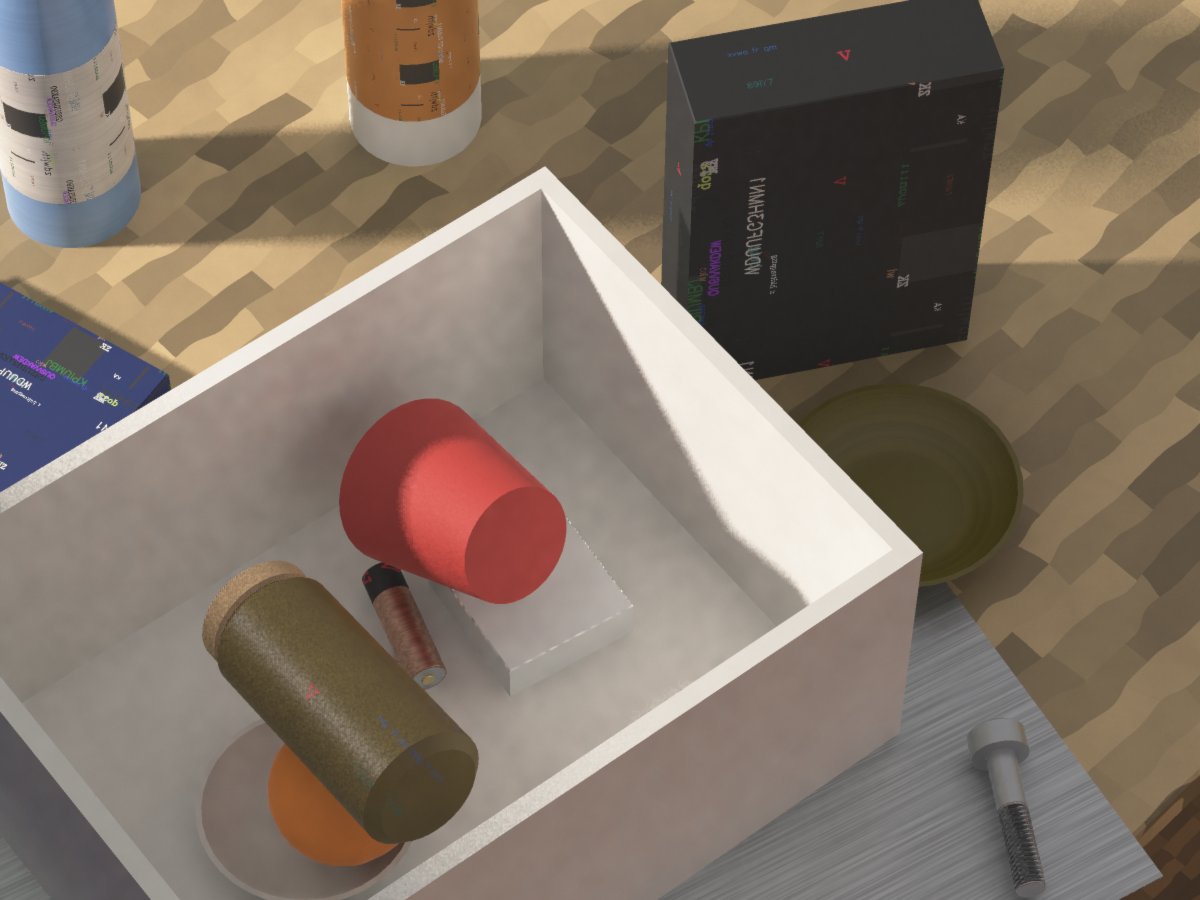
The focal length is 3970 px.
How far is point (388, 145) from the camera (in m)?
2.253
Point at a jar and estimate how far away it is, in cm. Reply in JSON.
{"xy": [340, 702], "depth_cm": 188.0}
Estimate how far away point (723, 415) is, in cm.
199.7
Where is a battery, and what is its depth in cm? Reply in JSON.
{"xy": [404, 624], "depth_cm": 205.9}
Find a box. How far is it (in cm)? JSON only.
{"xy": [830, 182], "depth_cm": 204.8}
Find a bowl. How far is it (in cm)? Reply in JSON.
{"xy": [926, 470], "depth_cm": 214.0}
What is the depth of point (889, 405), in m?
2.149
